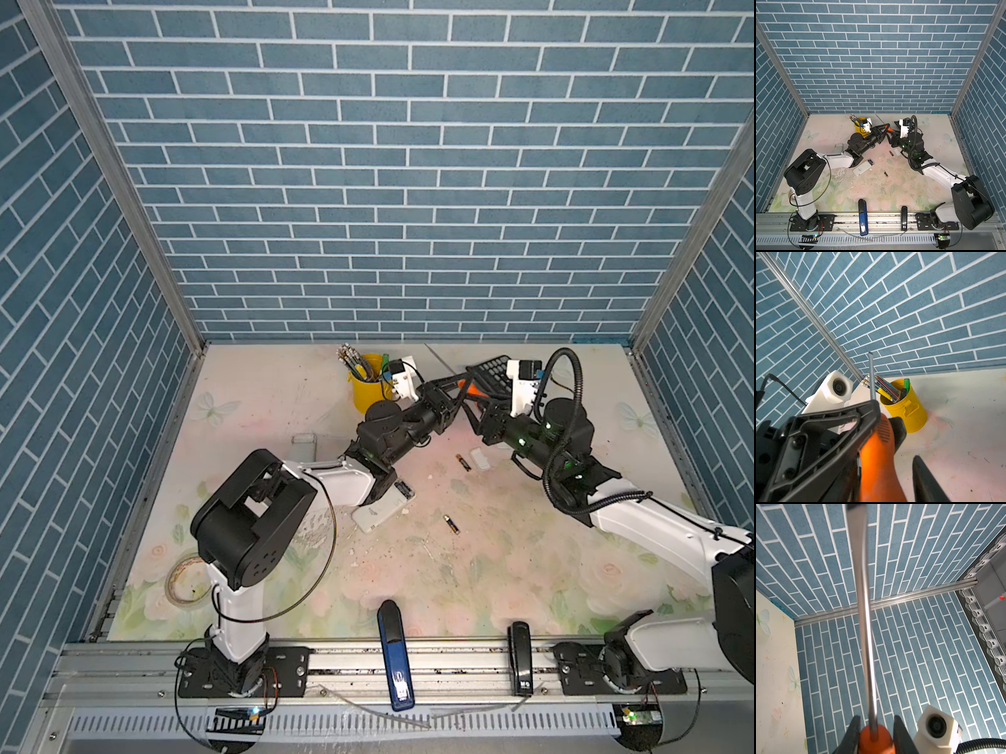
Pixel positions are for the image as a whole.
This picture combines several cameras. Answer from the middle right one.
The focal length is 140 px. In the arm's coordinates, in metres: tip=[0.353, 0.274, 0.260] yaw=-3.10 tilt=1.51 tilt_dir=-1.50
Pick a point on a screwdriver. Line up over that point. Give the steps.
Screwdriver: pixel (880, 447)
Spot straight below the gripper: (880, 463)
Gap right in the picture ≈ 0.011 m
Gap up in the picture ≈ -0.004 m
Picture right, in the arm's axes = (cos(yaw), sin(yaw)) = (cos(-3.10), sin(-3.10)) = (-0.999, -0.042)
Picture up, in the arm's axes = (-sin(yaw), cos(yaw)) = (0.042, -0.999)
Move = gap right × picture right + gap up × picture up = 0.011 × (-0.999, -0.042) + (-0.004) × (0.042, -0.999) = (-0.011, 0.004) m
New position = tip + move = (0.353, 0.274) + (-0.011, 0.004) = (0.342, 0.278) m
Length of the move = √((-0.011)² + 0.004²) = 0.012 m
Lined up to begin with (within 0.02 m)? 0.012 < 0.02, so yes
